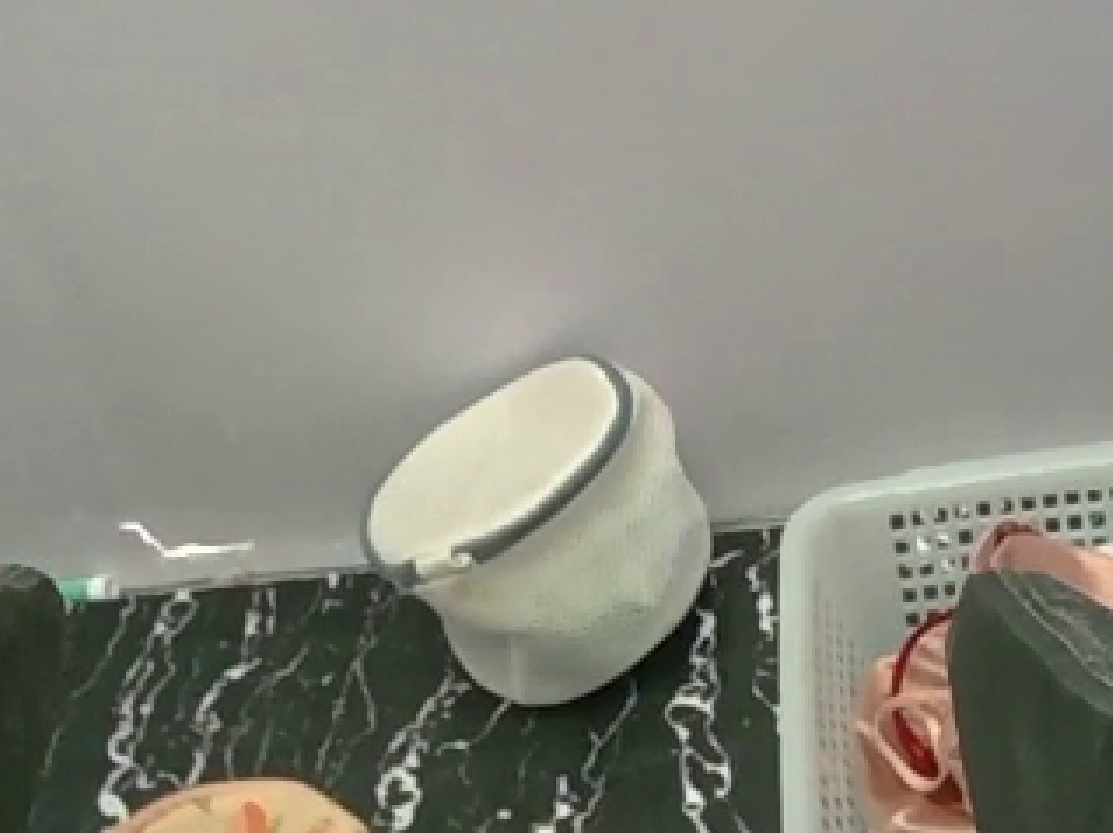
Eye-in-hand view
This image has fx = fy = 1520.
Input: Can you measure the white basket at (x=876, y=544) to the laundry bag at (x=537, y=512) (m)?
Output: 0.165
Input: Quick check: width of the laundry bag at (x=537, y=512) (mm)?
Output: 158
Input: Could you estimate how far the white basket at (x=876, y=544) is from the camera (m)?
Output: 0.737
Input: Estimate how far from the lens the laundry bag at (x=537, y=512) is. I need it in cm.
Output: 74.0
